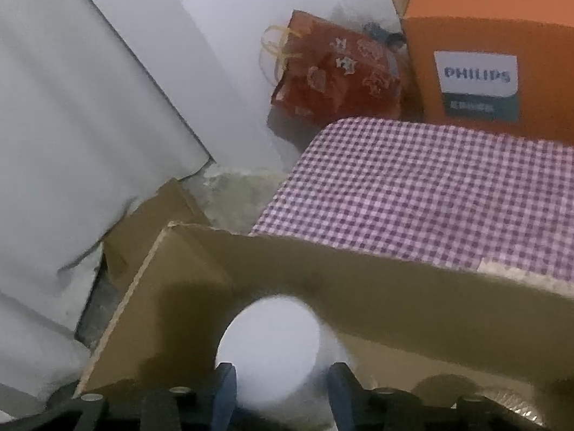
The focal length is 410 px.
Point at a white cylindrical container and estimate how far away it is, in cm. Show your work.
Pixel: (270, 345)
Edges: (261, 418), (308, 306)
Size in pixels = sqrt((308 - 261)^2 + (418 - 306)^2) = 121 px
Actual size: about 4.7 cm
Depth = focal length * actual size / size in pixels = 410 * 4.7 / 121 = 15.9 cm
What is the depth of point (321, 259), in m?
0.19
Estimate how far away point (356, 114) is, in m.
0.82
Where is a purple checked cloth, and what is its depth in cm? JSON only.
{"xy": [475, 188], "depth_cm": 28.3}
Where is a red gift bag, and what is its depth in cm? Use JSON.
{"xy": [335, 74], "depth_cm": 77.9}
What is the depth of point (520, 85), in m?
0.35
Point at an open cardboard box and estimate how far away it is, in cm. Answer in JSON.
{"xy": [448, 307], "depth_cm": 17.0}
